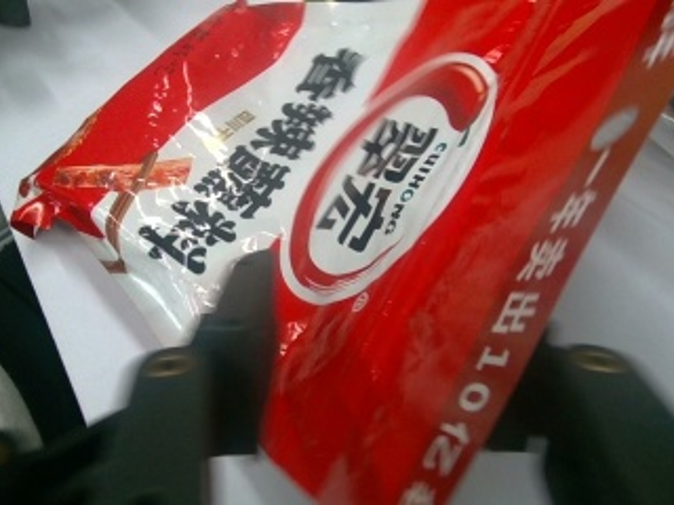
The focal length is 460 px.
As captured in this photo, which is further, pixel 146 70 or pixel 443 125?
pixel 146 70

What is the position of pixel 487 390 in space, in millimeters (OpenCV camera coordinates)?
(23, 21, 72)

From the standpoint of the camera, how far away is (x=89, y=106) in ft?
0.752

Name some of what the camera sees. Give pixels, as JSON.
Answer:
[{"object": "red bag", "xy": [418, 211]}]

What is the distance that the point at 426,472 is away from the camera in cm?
7.1

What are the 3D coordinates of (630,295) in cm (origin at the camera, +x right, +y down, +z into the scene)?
(7.9, 1.2, 12.6)

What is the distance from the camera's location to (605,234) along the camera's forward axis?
13.7 cm

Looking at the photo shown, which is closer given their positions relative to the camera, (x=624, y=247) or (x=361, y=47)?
(x=624, y=247)

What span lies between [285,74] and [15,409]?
189 millimetres

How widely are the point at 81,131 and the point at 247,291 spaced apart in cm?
15.8

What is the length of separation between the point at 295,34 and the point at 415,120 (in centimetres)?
10.9

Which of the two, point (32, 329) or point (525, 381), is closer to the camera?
point (525, 381)

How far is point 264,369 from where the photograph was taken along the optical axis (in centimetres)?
7.8

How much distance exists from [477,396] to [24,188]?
204 millimetres

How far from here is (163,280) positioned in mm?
158

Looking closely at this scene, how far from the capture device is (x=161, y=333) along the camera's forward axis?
0.149 meters

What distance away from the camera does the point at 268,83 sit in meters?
0.202

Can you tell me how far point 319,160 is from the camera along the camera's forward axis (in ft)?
0.542
